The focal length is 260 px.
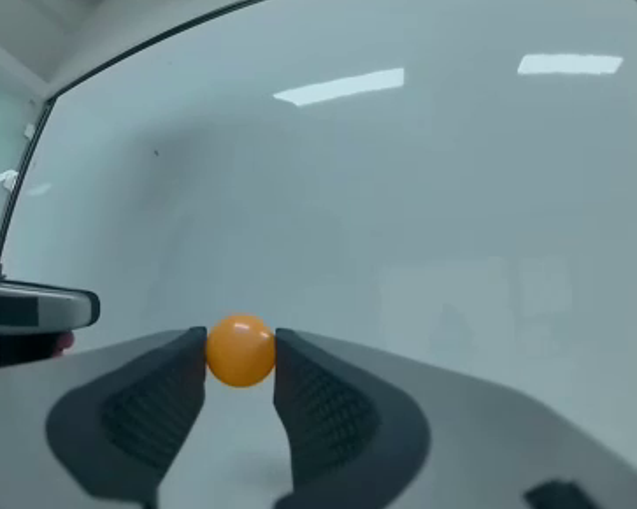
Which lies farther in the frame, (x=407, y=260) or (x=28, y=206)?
(x=28, y=206)

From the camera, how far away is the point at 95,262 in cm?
24.4

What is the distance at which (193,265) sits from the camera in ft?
0.74

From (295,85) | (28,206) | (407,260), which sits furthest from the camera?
(28,206)

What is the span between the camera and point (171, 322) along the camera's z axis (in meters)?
0.22

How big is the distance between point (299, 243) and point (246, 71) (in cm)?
21.9

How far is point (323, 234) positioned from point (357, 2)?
0.30 m

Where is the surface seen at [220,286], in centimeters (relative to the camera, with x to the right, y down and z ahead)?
(-8.3, 3.0, 22.0)

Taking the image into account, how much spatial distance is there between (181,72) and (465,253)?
0.39 meters

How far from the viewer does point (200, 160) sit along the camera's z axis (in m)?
0.24

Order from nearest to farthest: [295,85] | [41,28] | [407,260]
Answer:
[407,260] → [295,85] → [41,28]

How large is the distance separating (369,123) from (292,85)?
0.10m

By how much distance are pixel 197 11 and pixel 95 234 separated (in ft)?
3.99

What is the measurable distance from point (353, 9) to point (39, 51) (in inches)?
95.83

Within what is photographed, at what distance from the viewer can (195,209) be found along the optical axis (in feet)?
0.77

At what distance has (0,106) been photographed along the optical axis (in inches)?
24.28

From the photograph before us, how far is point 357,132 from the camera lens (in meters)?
0.23

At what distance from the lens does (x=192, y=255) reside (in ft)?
0.75

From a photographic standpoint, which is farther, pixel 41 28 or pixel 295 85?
pixel 41 28

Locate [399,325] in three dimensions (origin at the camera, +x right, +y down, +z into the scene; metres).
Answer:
(0.059, 0.051, 0.200)

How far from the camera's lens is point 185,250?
0.23 metres

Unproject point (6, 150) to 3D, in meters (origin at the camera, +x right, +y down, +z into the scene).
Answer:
(-1.677, -0.496, 0.720)

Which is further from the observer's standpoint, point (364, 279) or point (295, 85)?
point (295, 85)
